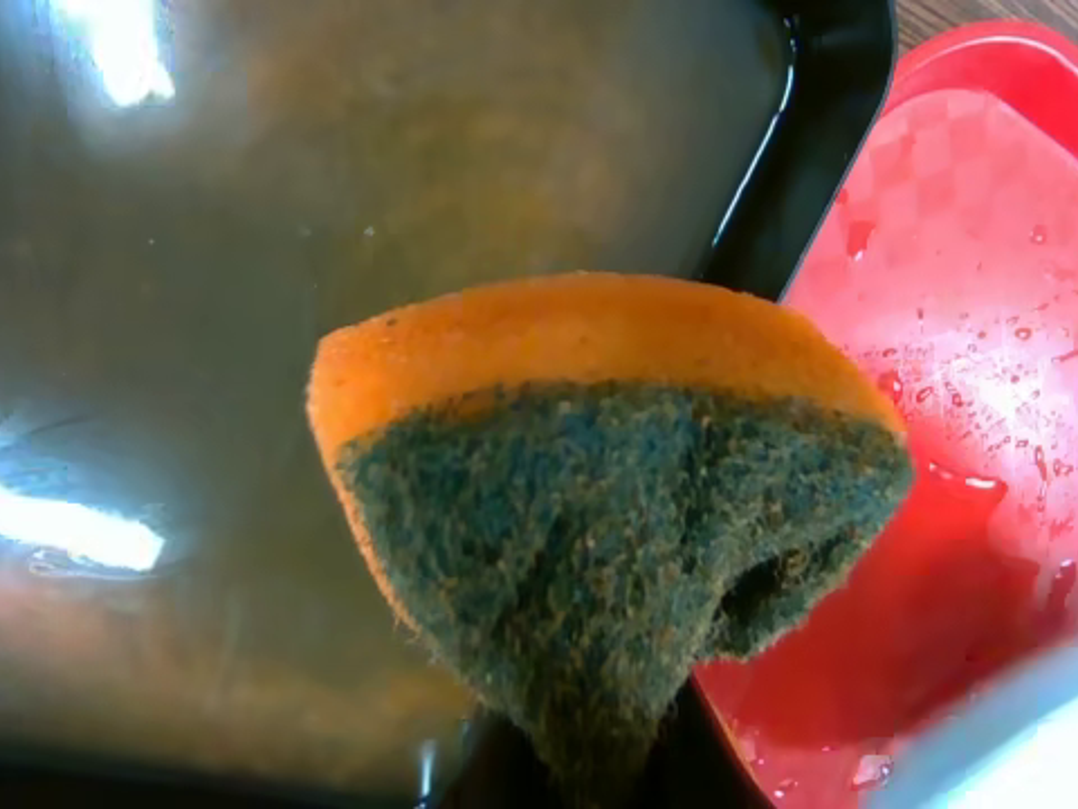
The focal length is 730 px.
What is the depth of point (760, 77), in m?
0.18
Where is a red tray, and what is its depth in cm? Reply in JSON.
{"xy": [1067, 293], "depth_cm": 23.1}
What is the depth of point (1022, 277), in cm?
22.5
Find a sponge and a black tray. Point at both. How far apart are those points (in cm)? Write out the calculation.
Sponge: pixel (614, 452), depth ≈ 6.2 cm
Black tray: pixel (398, 149), depth ≈ 16.7 cm
Gap in the image plane ≈ 8.0 cm
Depth gap = 16.7 − 6.2 = 10.5 cm
Straight-line distance = √(gap in the image plane² + depth gap²) = √(8.0² + 10.5²) = 13.2 cm
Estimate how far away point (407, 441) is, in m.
0.06
